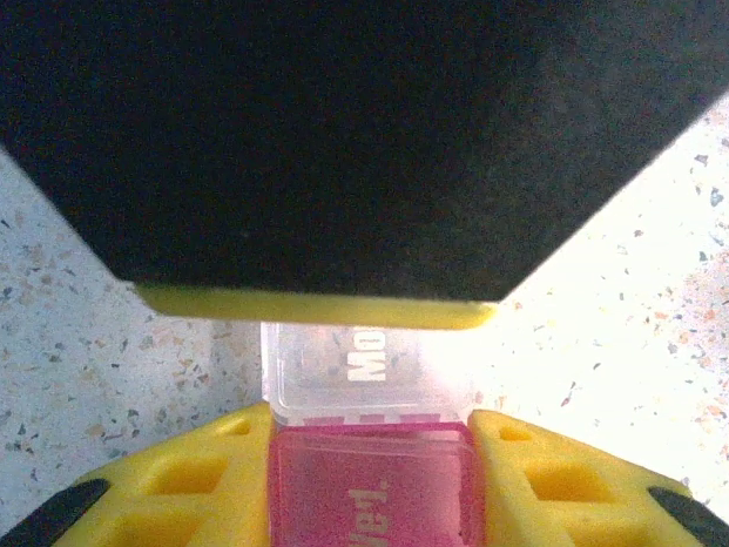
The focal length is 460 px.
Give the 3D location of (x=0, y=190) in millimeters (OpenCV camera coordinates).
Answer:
(-88, -20, 110)

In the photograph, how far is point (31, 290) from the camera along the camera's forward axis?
110 millimetres

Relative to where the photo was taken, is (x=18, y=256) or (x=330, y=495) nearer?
(x=330, y=495)

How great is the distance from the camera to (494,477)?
0.228 ft

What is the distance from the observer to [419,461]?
80mm

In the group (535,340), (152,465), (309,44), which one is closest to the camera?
(309,44)

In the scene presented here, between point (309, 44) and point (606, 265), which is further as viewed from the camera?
point (606, 265)

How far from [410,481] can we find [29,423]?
0.093m

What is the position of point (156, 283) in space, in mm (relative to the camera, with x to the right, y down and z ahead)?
(-19, 1, 41)

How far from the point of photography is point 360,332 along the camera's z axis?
0.281ft

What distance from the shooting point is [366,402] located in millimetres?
86

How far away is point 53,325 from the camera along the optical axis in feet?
0.360

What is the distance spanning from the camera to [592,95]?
0.031 meters

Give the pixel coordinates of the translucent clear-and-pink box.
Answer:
(371, 485)

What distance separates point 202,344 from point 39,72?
0.290ft

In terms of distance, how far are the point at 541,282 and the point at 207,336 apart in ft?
0.267

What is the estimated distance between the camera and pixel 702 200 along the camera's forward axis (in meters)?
0.110

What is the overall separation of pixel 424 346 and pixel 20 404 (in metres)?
0.098
